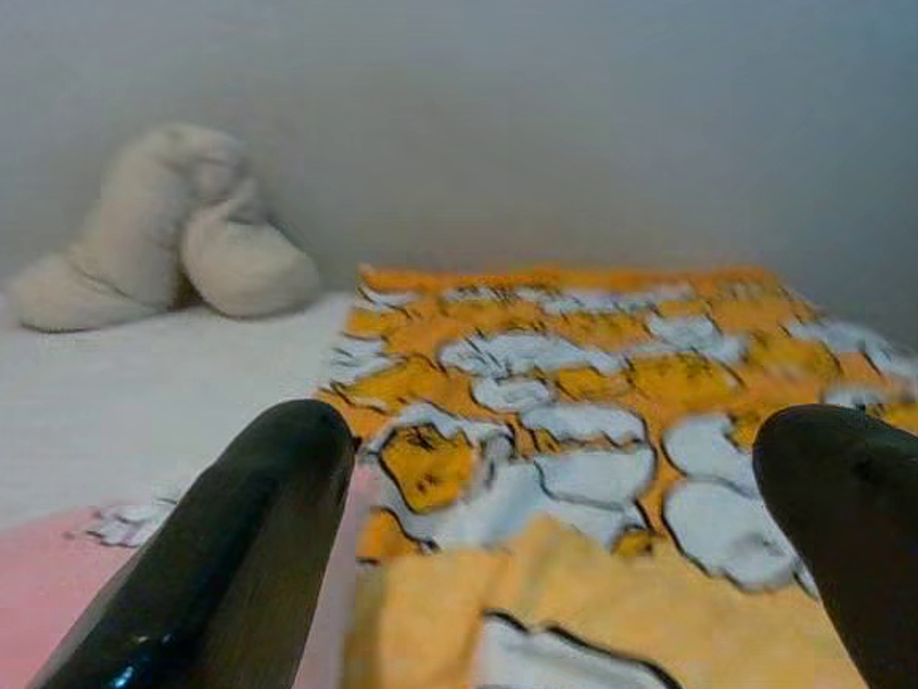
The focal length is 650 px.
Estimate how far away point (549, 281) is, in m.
1.148
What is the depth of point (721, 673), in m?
0.296
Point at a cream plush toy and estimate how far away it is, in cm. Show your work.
Position in the image: (177, 214)
Edge pixels: (152, 131), (166, 310)
Apparent size = √((166 - 152)² + (310 - 131)²) = 180 px
Physical size ≈ 28.0 cm
Depth = focal length · physical size / apparent size = 650 · 28.0 / 180 = 101.1 cm
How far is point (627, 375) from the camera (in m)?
0.775
